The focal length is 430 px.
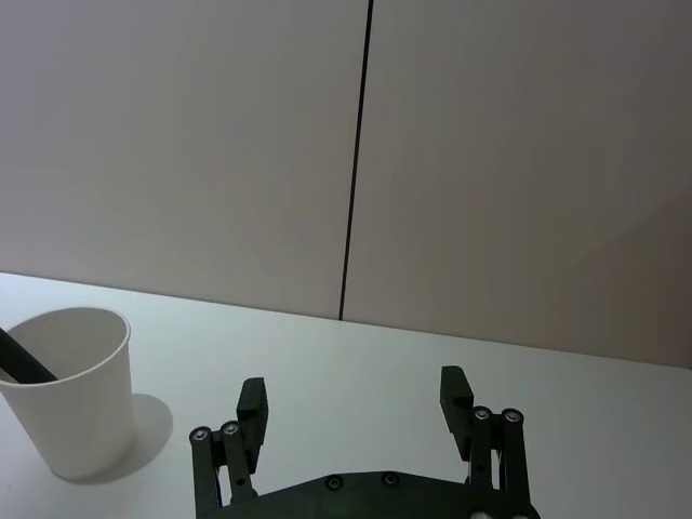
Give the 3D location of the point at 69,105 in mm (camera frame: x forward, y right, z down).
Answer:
(447, -290, -164)

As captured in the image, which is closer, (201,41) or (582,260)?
(201,41)

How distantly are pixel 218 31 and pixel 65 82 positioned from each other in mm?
179

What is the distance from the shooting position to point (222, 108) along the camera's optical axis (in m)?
0.426

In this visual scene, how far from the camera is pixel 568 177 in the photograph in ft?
1.343

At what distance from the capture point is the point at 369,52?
38.2 centimetres

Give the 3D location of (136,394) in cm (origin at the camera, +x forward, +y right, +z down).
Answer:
(40.8, -19.9, 13.0)

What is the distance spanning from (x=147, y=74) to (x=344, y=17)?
8.00 inches

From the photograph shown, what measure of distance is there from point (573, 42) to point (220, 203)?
1.229ft

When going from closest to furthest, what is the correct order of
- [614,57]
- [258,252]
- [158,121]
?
[614,57], [158,121], [258,252]

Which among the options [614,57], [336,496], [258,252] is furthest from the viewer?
[258,252]

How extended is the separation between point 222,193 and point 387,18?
243 millimetres

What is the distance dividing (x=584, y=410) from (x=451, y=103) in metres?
0.344

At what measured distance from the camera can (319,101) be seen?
41.0cm

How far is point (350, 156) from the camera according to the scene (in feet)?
1.418

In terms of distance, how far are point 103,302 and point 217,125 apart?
274 millimetres

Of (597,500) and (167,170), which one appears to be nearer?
(597,500)

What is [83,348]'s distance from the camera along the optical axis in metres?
0.339

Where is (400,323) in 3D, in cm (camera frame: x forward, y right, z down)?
(52.6, 7.1, 7.9)

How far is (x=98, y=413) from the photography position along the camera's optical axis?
30.1cm

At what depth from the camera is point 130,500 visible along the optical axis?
328 mm

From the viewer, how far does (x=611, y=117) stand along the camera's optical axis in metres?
0.377

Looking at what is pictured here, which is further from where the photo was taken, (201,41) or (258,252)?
(258,252)
